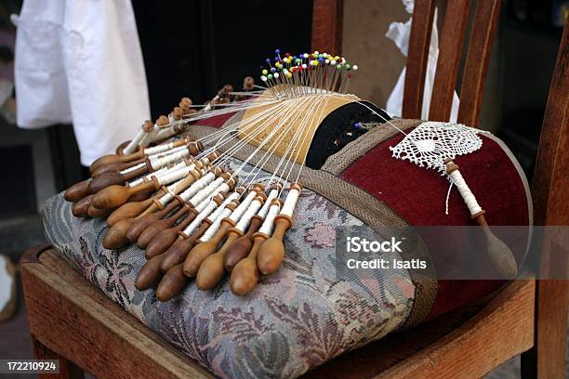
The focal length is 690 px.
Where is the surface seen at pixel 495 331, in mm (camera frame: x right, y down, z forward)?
(224, 151, 737)

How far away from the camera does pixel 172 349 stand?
2.22ft

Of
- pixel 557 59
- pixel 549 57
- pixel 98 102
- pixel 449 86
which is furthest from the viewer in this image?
pixel 549 57

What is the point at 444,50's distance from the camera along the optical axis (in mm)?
901

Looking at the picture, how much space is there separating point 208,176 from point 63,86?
719mm

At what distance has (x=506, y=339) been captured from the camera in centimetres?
75

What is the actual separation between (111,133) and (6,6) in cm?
54

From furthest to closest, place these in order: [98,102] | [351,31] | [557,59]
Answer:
1. [351,31]
2. [98,102]
3. [557,59]

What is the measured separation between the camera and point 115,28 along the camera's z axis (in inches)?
47.5

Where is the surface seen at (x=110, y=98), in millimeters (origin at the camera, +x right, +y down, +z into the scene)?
(-306, -159, 1215)

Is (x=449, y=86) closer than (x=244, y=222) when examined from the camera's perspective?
No

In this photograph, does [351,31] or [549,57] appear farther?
[549,57]

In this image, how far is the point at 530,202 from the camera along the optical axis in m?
0.72

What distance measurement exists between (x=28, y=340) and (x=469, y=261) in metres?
1.19

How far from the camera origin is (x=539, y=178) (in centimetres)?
76

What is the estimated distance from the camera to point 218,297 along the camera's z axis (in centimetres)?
61

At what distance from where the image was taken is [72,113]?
1234 millimetres

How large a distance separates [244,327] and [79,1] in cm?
80

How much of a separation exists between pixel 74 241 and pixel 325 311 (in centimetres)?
33

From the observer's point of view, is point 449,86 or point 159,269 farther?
point 449,86

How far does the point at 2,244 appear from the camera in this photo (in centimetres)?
184

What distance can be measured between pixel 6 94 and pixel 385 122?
1123mm

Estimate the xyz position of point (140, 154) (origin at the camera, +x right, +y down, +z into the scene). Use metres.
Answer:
(-0.17, -0.04, 0.83)
